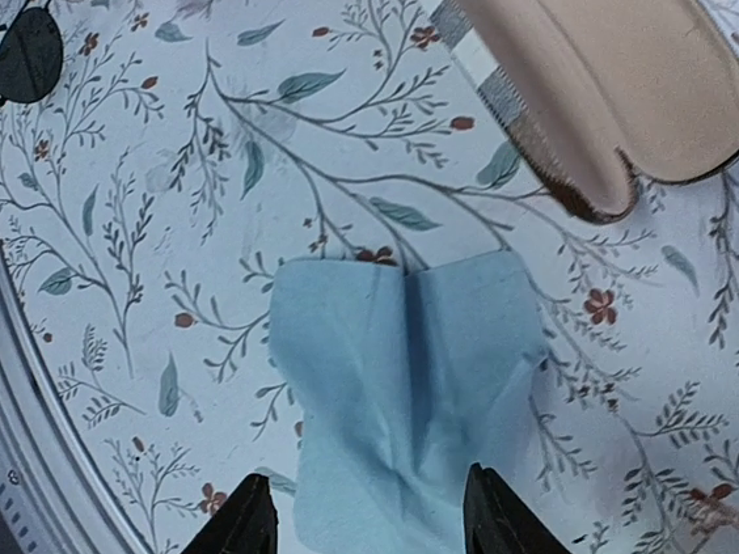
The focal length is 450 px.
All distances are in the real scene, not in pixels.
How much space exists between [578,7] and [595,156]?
7.4 centimetres

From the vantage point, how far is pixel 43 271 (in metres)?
0.215

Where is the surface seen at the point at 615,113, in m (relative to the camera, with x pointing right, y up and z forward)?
(0.098, 0.064, 0.151)

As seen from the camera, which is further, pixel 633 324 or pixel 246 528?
pixel 633 324

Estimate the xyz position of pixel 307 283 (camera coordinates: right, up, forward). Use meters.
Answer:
(-0.024, -0.003, 0.175)

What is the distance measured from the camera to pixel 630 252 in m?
0.152

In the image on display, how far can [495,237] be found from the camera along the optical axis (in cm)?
16.4

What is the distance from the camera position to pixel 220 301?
18.6 centimetres

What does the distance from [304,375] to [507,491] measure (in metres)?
0.107

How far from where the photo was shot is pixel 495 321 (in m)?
0.161

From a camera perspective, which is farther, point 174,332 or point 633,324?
point 174,332

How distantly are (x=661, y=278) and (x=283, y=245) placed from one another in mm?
153

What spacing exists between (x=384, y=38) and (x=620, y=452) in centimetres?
20.0

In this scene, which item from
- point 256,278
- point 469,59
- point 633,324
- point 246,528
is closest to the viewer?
point 246,528

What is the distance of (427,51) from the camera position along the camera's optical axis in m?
0.177

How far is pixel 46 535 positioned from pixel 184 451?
14.7 cm

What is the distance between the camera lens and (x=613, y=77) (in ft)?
0.492

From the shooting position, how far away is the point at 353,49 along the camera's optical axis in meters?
0.184

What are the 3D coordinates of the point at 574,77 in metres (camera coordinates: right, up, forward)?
(0.086, 0.083, 0.161)

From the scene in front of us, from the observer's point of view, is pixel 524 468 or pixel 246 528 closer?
pixel 246 528

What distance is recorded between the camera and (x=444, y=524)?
0.157 metres

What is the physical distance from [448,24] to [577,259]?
3.79 inches

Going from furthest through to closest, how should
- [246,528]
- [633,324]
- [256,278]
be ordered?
[256,278]
[633,324]
[246,528]
